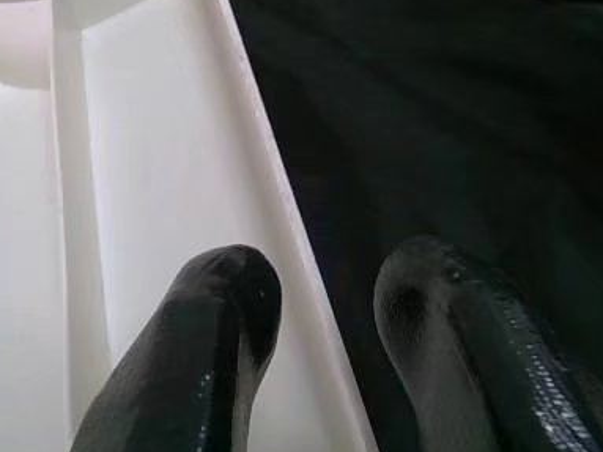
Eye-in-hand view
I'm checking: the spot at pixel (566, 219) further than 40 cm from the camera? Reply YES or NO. NO
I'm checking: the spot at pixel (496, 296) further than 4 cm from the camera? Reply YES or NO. YES
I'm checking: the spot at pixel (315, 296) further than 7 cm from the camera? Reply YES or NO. YES
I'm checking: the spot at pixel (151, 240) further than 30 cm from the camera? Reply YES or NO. NO
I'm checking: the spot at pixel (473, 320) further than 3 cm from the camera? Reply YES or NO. YES
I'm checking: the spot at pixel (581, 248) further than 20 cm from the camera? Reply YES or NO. NO
